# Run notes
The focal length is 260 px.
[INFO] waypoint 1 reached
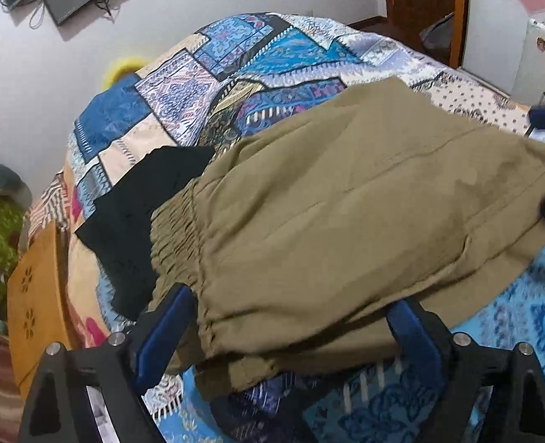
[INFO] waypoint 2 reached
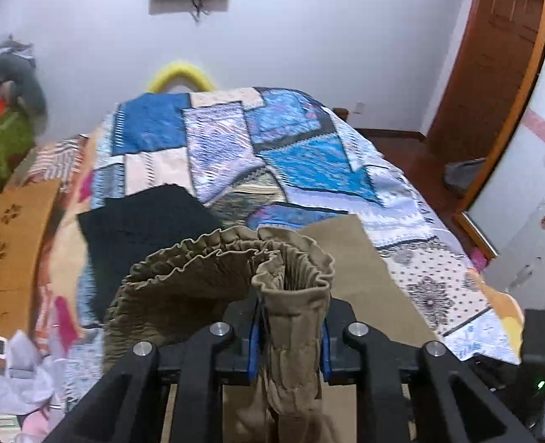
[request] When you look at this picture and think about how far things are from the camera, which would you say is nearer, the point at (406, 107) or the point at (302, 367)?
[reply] the point at (302, 367)
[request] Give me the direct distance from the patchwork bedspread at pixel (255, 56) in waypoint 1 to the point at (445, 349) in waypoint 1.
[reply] about 640 mm
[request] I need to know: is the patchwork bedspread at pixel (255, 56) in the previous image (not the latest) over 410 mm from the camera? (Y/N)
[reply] Y
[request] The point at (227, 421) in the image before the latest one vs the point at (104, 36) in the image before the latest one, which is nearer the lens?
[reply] the point at (227, 421) in the image before the latest one
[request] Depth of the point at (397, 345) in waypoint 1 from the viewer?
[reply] about 92 mm
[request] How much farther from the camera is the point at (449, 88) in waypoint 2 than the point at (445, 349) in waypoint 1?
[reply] 1545 mm
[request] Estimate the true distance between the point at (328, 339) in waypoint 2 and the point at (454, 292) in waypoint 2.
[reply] about 437 mm
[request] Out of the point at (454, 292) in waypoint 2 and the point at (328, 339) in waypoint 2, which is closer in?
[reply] the point at (328, 339) in waypoint 2
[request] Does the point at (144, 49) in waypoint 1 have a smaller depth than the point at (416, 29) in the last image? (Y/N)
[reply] Y
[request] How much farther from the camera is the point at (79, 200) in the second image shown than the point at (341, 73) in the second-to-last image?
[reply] 111 mm
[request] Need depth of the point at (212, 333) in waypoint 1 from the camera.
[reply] about 107 mm
